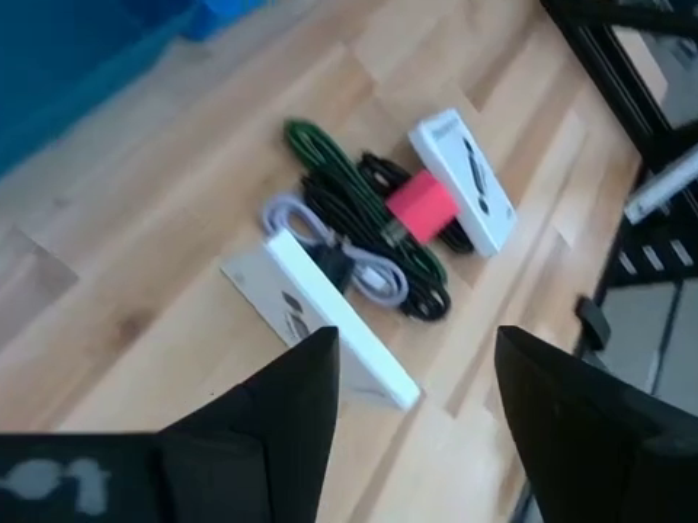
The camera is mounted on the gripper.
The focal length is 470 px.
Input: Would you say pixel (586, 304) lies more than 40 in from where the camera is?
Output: No
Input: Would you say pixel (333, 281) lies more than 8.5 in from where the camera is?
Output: Yes
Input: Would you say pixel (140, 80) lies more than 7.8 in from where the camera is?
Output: Yes
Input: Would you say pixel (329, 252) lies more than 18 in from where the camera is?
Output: No
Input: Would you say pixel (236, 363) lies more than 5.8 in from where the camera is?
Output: Yes
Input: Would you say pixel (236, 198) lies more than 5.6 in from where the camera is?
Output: Yes
